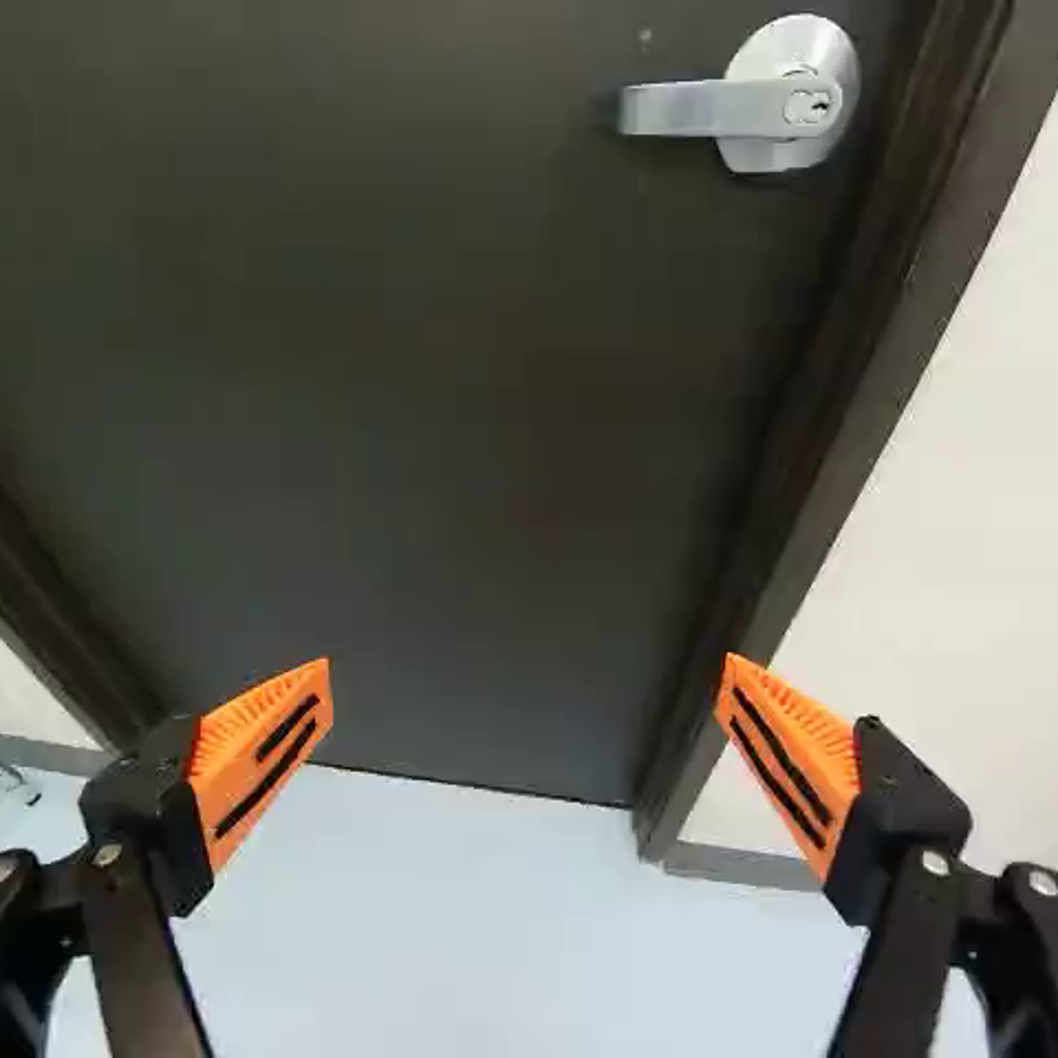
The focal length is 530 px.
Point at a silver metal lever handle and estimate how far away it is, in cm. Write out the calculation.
Location: (803, 104)
Endpoints: (619, 118), (844, 103)
Size in the image = sqrt((844 - 619)**2 + (118 - 103)**2) = 225 px
Physical size ~ 12.3 cm
Distance = focal length * physical size / size in the image = 530 * 12.3 / 225 = 29.0 cm
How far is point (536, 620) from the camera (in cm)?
68.0
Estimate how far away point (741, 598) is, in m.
0.548
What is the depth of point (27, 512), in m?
0.690
